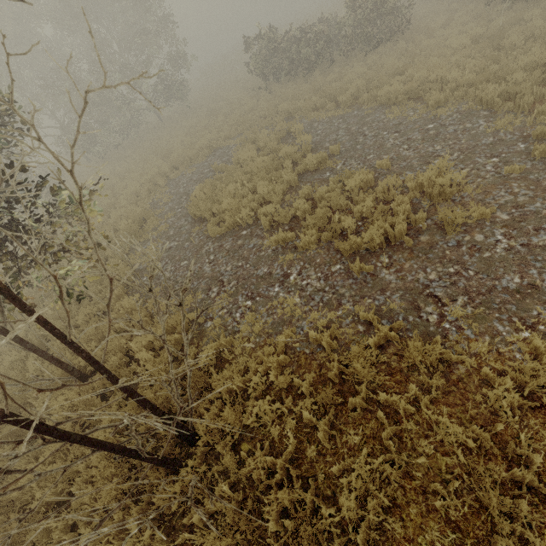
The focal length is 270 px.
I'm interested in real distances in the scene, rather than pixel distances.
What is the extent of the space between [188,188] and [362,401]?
39.9 feet

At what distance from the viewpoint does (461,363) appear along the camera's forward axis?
4094 mm

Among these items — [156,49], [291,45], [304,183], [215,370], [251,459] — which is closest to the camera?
[251,459]

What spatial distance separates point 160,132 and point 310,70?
13.3 meters

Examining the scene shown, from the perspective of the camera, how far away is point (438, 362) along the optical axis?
421cm

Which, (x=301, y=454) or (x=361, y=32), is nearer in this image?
(x=301, y=454)

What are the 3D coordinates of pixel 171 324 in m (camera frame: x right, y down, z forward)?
(-2.46, 1.26, 6.65)

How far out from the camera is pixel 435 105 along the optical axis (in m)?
9.66

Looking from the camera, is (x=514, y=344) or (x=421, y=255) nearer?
(x=514, y=344)

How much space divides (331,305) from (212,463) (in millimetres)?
3461

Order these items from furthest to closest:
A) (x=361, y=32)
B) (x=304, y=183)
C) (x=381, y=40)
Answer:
1. (x=361, y=32)
2. (x=381, y=40)
3. (x=304, y=183)

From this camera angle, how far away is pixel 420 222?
20.4 feet

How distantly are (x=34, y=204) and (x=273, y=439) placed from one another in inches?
276

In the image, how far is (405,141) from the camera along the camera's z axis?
29.3 ft

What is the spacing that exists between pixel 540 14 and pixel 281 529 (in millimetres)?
18367

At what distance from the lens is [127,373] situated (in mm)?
6141

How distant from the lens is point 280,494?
343 cm

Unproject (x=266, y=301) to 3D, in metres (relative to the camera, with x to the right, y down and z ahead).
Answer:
(-0.15, 0.67, 6.36)

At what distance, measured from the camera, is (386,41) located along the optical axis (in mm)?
16438

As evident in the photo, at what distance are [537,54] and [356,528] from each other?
510 inches

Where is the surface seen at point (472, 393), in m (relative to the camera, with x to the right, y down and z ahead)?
(2.77, 1.68, 3.79)

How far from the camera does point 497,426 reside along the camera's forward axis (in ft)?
11.0

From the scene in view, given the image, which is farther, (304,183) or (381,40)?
(381,40)
